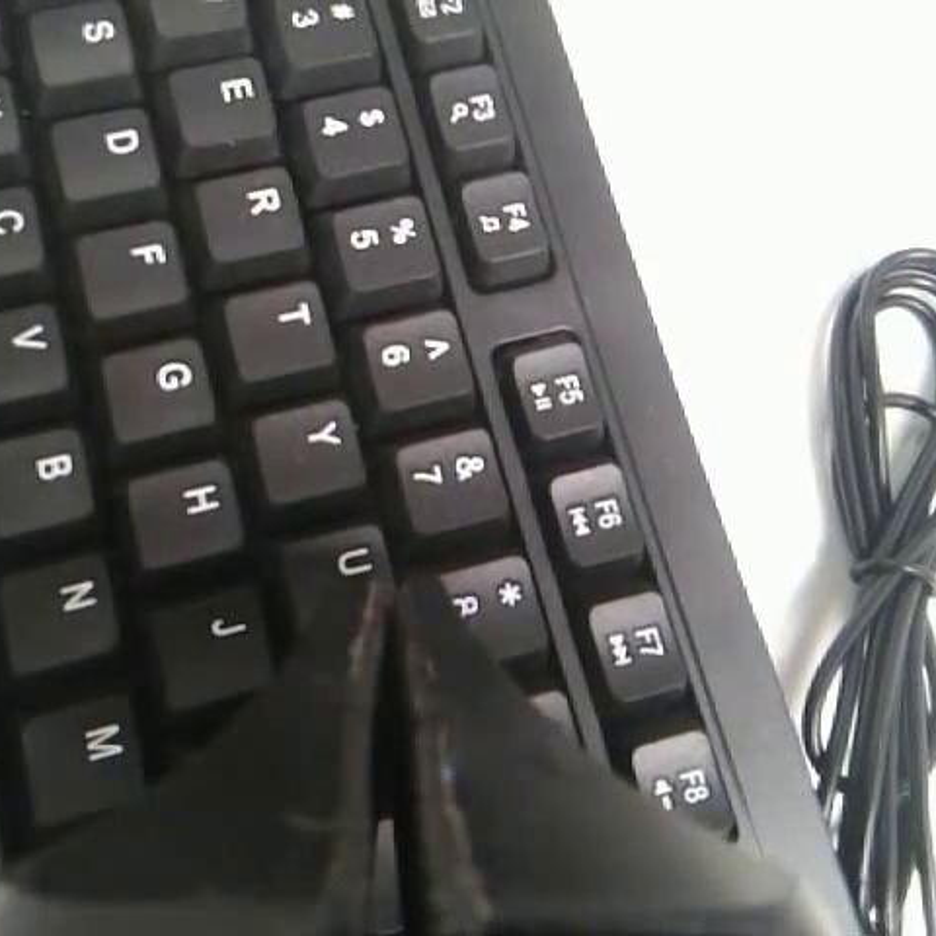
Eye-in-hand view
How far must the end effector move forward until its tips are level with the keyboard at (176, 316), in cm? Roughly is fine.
4 centimeters.
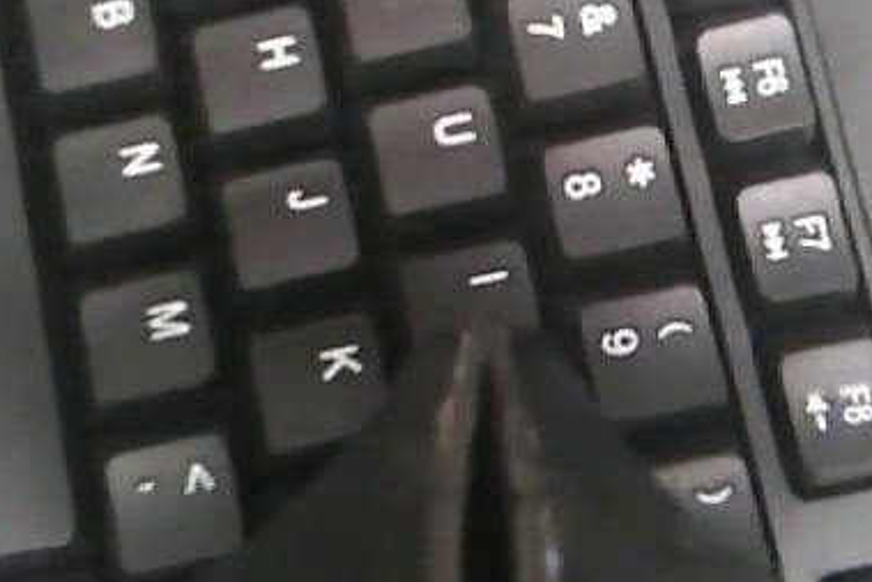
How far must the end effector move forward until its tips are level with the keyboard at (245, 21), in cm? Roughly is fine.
3 centimeters.
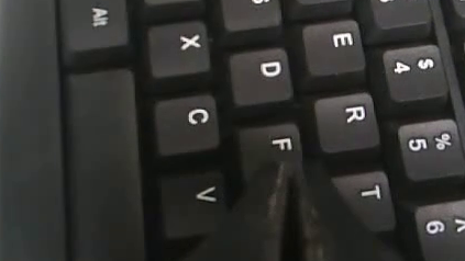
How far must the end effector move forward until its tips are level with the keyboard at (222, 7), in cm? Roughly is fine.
3 centimeters.
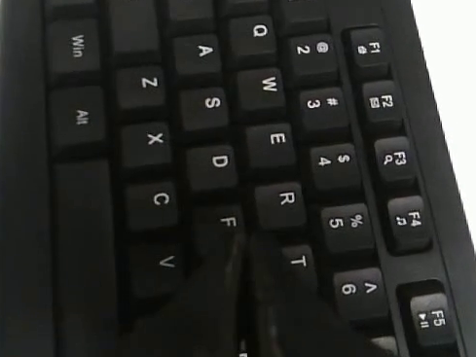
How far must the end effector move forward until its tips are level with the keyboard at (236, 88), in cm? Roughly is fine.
5 centimeters.
